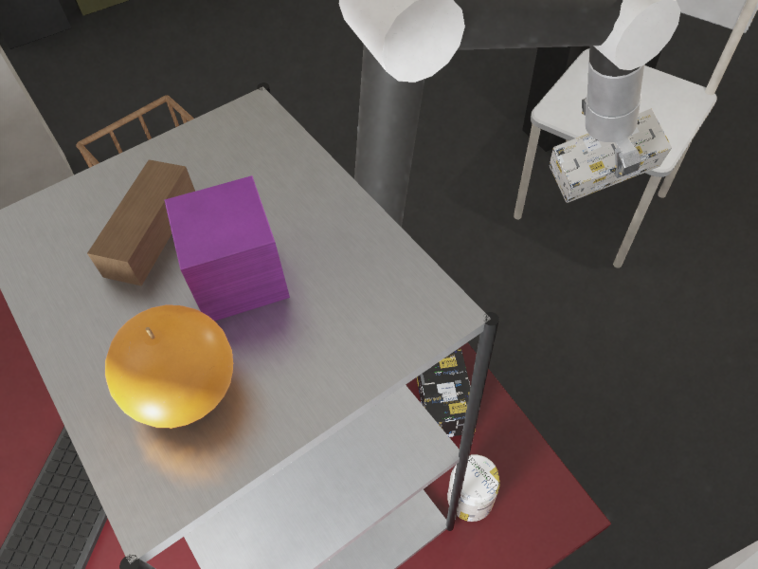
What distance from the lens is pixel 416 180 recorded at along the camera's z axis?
2.459m

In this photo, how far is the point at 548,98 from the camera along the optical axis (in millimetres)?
2008

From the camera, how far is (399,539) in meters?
0.935

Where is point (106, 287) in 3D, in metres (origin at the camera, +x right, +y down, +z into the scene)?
(-0.212, 0.003, 0.510)

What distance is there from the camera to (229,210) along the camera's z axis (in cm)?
45.8

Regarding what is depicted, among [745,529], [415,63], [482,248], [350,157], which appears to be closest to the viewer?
[415,63]

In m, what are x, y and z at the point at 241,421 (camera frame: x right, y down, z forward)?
(-0.093, 0.093, 0.442)

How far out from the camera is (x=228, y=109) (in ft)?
2.047

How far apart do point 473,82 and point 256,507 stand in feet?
7.907

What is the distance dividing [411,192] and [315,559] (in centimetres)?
188.4

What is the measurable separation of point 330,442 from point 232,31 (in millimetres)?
2747

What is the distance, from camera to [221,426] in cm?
44.1

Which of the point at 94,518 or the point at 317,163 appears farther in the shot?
the point at 94,518

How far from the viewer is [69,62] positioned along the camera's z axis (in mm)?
2950

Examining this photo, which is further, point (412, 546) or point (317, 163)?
point (412, 546)

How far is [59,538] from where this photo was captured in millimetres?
948

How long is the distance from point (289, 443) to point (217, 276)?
123mm
